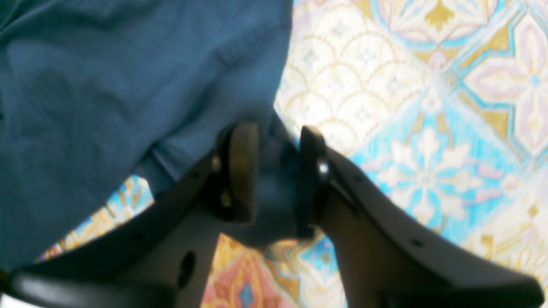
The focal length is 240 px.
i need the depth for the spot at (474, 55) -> 148 mm.
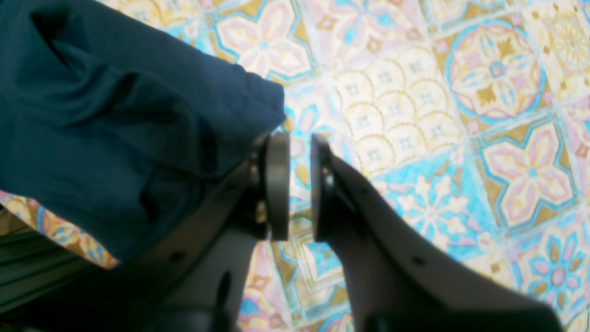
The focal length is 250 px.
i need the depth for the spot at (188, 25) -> 210 mm.
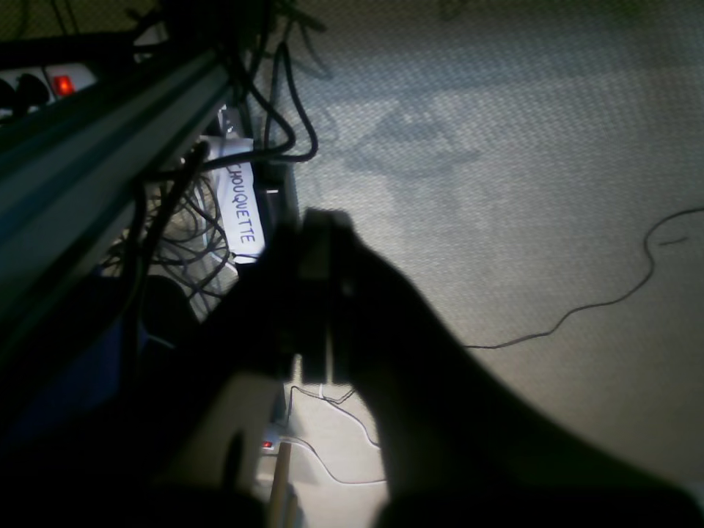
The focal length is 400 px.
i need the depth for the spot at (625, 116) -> 407 mm.
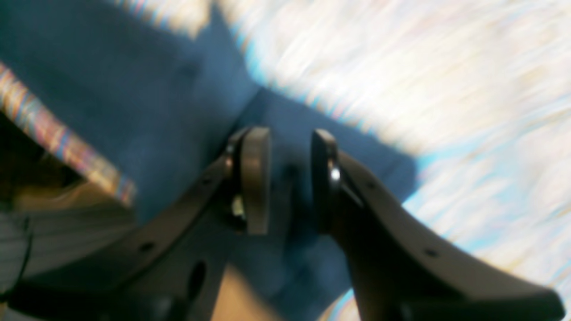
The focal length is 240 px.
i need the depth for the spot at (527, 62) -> 207 mm.
